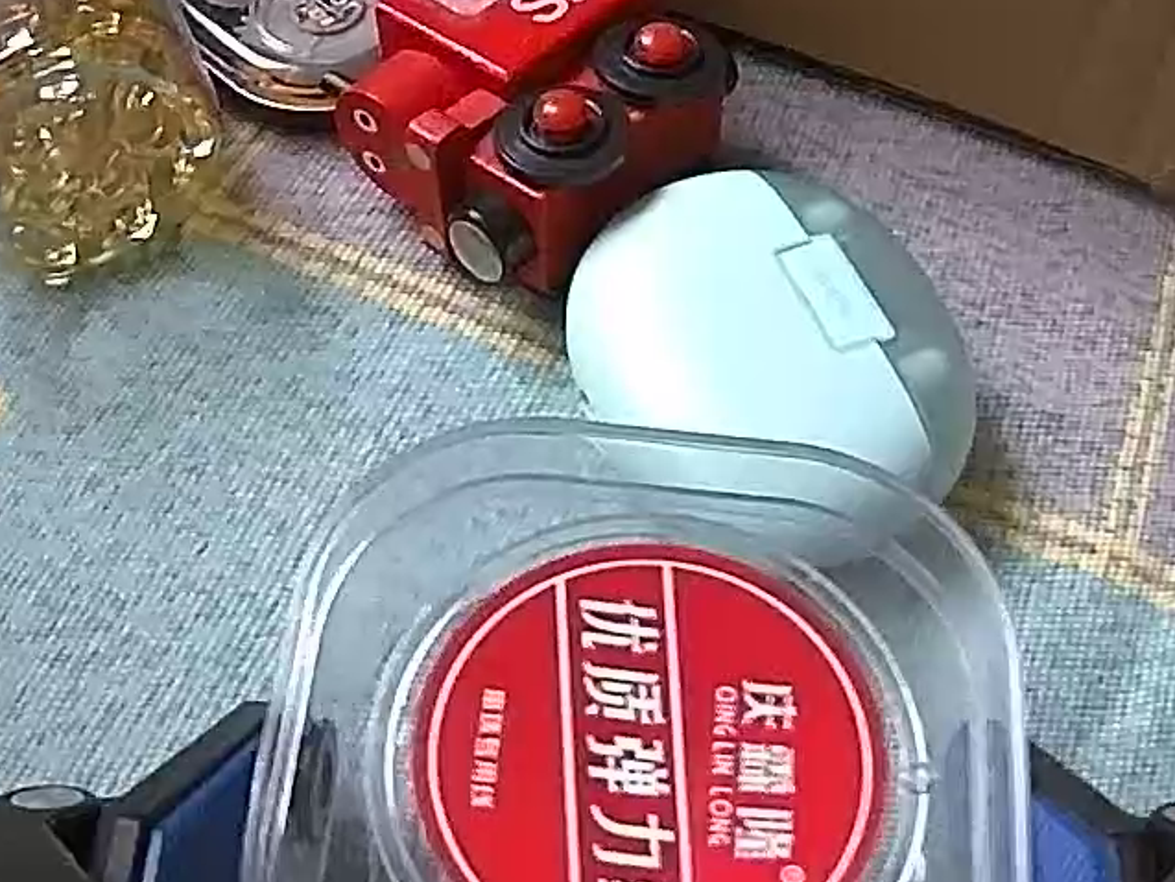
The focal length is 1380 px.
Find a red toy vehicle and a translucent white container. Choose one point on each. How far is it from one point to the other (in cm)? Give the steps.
Red toy vehicle: at (528, 98), depth ≈ 18.5 cm
Translucent white container: at (640, 788), depth ≈ 11.0 cm
Offset in the image plane ≈ 7.6 cm
Depth offset = 18.5 - 11.0 = 7.5 cm
Straight-line distance = sqrt(offset in the image plane^2 + depth offset^2) = sqrt(7.6^2 + 7.5^2) = 10.7 cm
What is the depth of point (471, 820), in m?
0.108
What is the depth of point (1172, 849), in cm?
9.1
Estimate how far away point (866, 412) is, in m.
0.168
